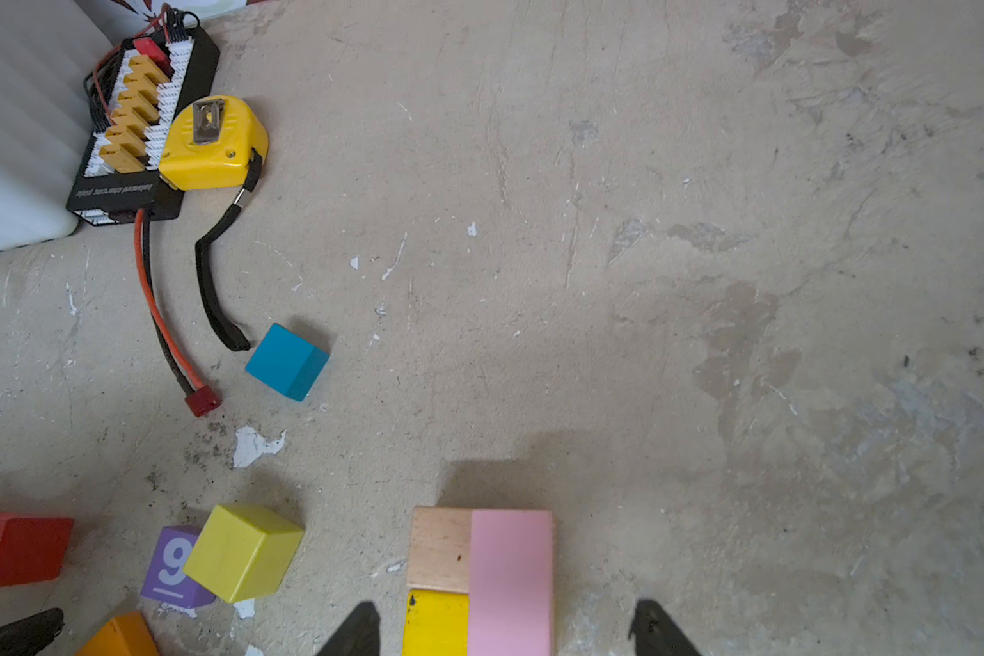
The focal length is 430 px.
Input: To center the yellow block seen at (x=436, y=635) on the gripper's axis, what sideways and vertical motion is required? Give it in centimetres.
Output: left 2.4 centimetres, down 6.9 centimetres
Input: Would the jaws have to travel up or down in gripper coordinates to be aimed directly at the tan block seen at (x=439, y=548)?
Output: down
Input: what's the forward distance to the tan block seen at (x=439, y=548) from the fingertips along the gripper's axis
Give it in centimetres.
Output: 6.6 centimetres
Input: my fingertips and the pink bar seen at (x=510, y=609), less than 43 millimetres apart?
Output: no
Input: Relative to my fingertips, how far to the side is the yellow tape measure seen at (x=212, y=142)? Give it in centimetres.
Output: left 17.6 centimetres
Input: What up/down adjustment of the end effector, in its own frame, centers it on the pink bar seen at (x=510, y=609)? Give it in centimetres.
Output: down 4.7 centimetres
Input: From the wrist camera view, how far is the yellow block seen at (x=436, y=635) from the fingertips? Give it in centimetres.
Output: 8.6 centimetres
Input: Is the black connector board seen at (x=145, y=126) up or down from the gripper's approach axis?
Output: up
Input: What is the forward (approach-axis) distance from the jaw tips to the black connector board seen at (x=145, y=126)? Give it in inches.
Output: 10.6 inches
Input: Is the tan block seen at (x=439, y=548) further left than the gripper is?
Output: yes
